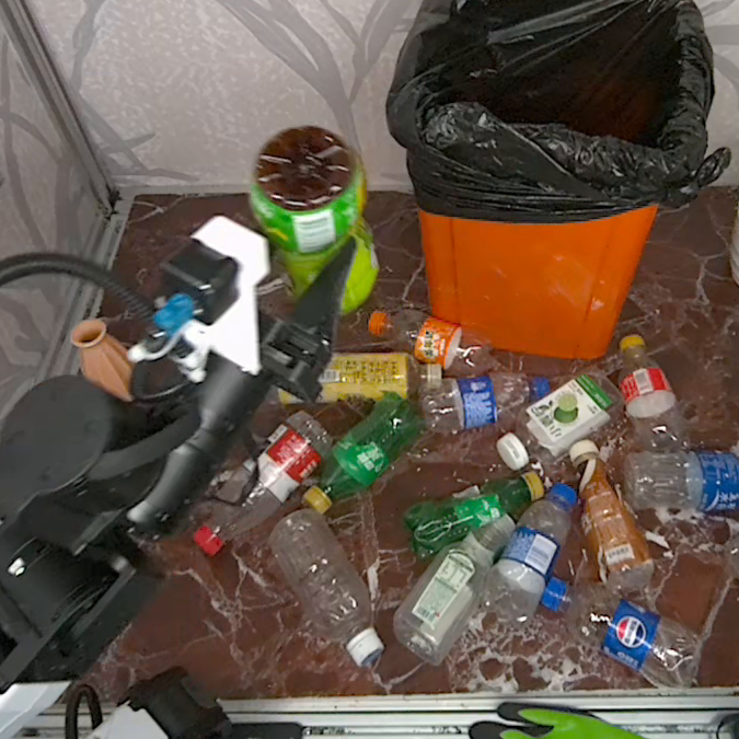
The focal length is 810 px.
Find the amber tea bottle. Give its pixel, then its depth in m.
(618, 544), 0.827 m
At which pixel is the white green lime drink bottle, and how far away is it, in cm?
(579, 405), 95.6 cm
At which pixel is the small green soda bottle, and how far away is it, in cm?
(425, 527), 83.7 cm
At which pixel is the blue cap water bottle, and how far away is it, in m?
(516, 580), 0.818 m
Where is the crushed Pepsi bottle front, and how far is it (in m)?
(646, 642), 0.774 m
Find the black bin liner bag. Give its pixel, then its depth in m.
(512, 94), 1.027 m
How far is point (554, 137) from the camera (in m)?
0.729
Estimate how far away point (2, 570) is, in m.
0.428
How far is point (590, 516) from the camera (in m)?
0.862
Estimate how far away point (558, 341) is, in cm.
102.4
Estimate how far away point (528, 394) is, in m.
0.979
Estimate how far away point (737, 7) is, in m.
1.040
